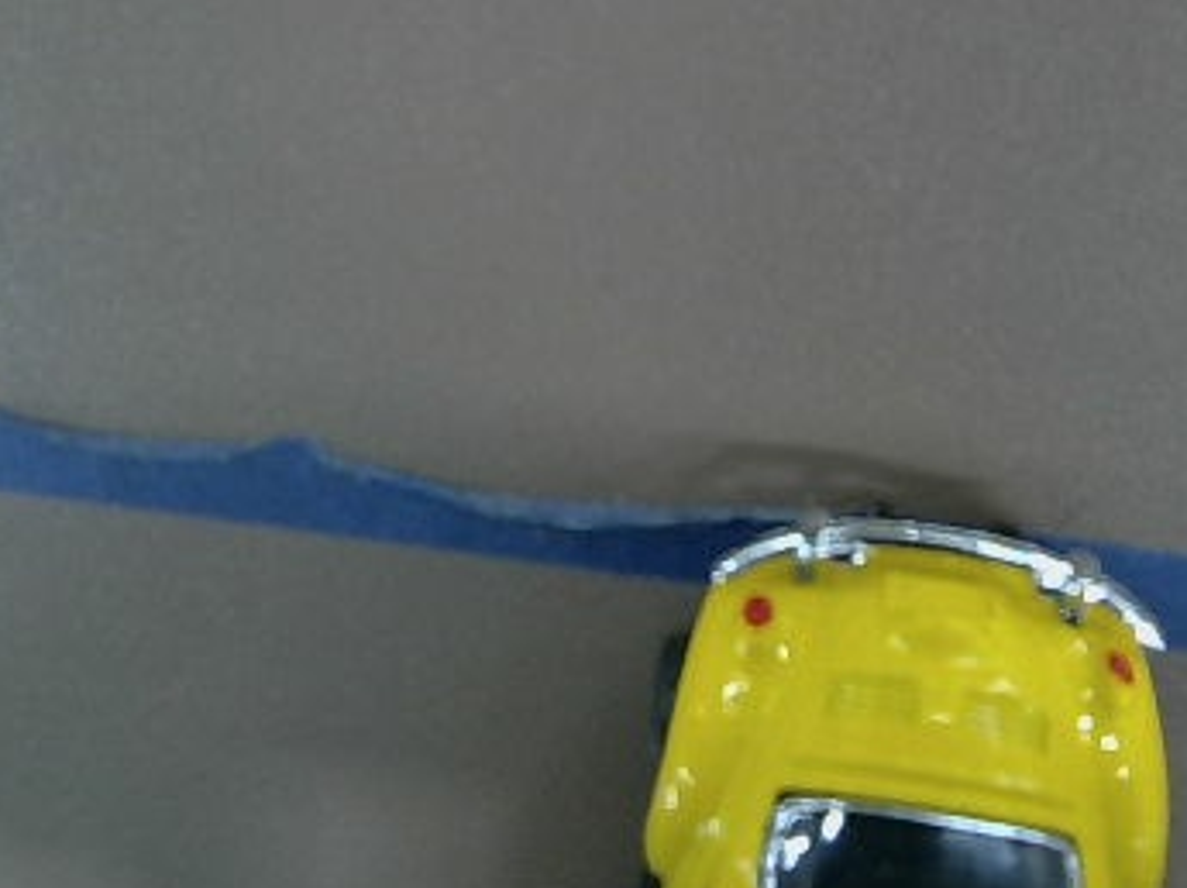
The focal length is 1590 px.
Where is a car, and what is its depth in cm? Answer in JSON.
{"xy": [906, 827], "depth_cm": 13.1}
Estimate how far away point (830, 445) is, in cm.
16.9
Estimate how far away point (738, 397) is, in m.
0.169
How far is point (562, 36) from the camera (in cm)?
16.7
